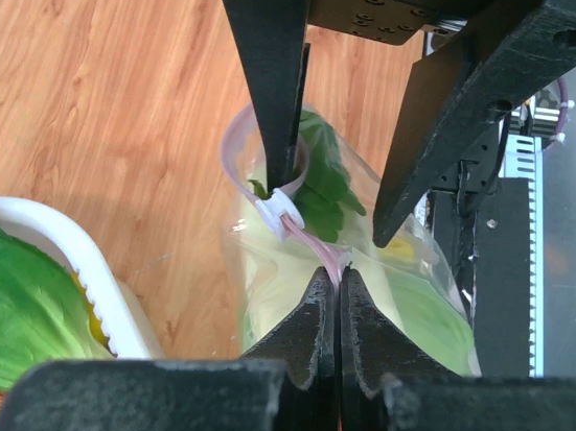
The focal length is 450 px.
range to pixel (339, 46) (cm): 50.6
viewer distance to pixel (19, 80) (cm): 52.7
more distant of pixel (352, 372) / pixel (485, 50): pixel (485, 50)
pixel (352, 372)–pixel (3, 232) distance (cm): 30.7
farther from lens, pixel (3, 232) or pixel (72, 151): pixel (72, 151)
